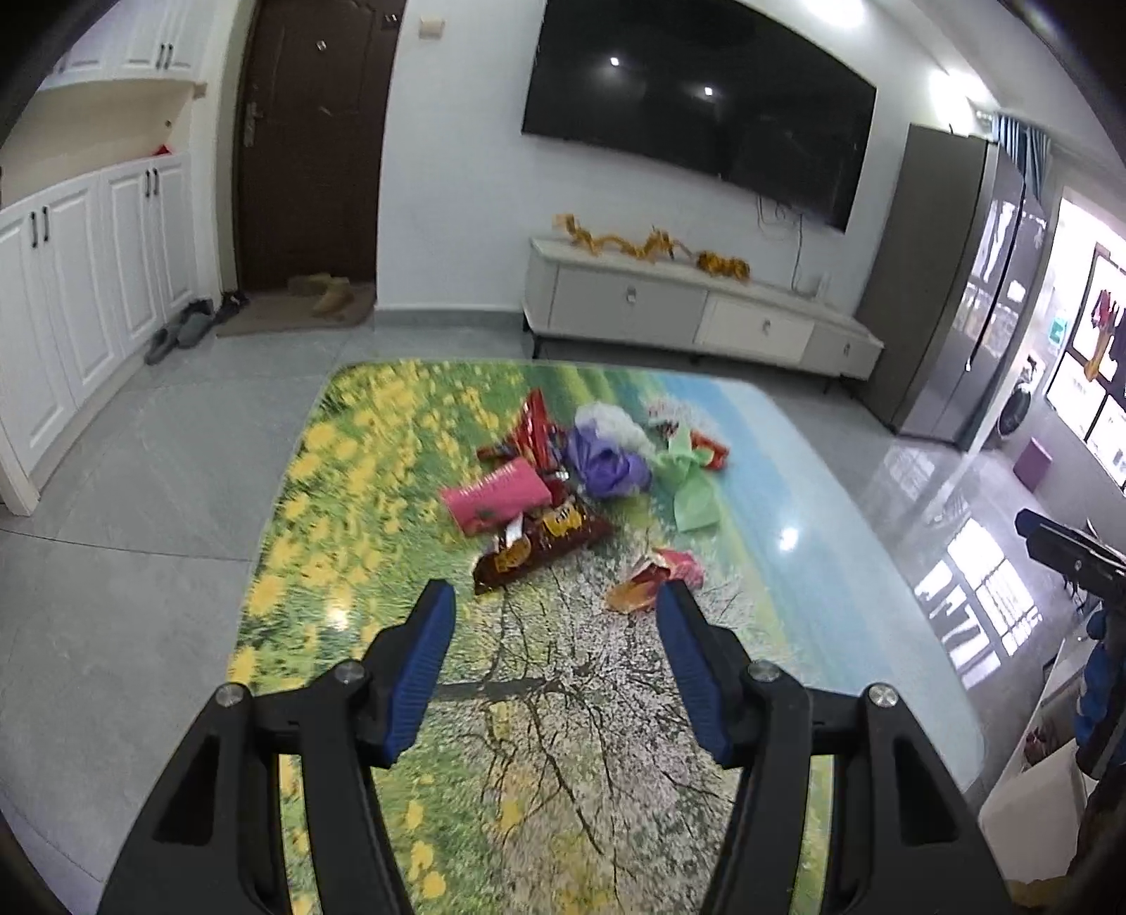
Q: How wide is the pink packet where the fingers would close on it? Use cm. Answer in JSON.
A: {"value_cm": 3.7}
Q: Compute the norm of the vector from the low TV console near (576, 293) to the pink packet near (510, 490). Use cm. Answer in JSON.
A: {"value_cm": 124.5}
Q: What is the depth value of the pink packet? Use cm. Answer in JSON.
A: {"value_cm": 30.6}
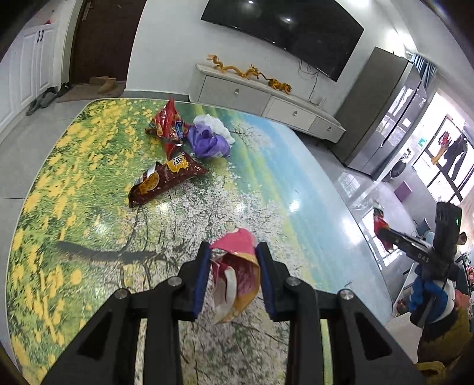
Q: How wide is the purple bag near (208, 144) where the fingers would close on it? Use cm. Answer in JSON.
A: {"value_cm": 4.4}
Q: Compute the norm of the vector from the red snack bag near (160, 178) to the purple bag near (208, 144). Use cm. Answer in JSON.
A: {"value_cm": 8.9}
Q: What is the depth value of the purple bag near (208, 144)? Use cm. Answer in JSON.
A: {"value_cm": 24.7}
